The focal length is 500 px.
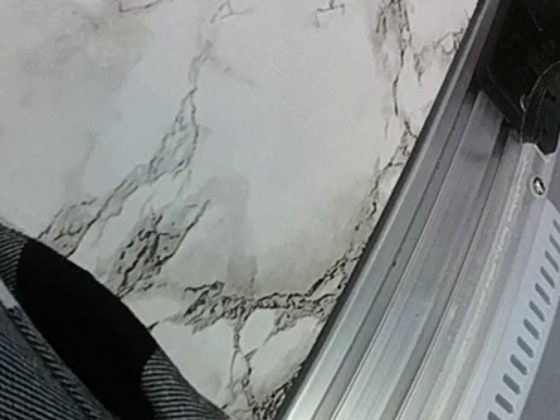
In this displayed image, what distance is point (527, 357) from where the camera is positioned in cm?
23.4

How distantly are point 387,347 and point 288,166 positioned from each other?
0.266 feet

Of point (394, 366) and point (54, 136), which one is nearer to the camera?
point (54, 136)

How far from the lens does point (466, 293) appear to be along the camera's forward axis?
0.719ft

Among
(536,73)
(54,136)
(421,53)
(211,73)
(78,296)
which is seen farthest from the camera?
(536,73)

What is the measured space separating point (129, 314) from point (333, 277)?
8.2cm

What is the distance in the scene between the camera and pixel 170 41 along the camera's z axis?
6.81 inches

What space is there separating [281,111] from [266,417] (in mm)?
111

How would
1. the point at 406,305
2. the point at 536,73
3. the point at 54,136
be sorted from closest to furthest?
the point at 54,136
the point at 406,305
the point at 536,73

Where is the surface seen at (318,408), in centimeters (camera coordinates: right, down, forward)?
(1.5, 7.2, 17.4)

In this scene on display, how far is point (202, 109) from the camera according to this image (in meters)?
0.173

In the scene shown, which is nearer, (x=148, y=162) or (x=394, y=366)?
(x=148, y=162)

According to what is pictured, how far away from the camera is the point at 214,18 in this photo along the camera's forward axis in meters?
0.183

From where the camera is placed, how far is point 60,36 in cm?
15.4

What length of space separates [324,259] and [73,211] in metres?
0.090

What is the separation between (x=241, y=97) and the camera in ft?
0.594

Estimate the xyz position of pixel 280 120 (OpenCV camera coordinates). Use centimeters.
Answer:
(0.0, -3.3, 18.7)

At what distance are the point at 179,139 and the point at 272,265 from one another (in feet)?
0.175

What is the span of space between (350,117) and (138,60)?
0.284 ft

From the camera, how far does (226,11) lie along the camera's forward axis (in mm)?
186

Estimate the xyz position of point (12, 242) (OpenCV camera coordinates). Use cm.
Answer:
(-7.5, 0.8, 12.8)

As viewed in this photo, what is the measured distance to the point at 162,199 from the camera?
0.160 meters

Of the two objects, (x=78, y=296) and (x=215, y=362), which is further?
(x=215, y=362)
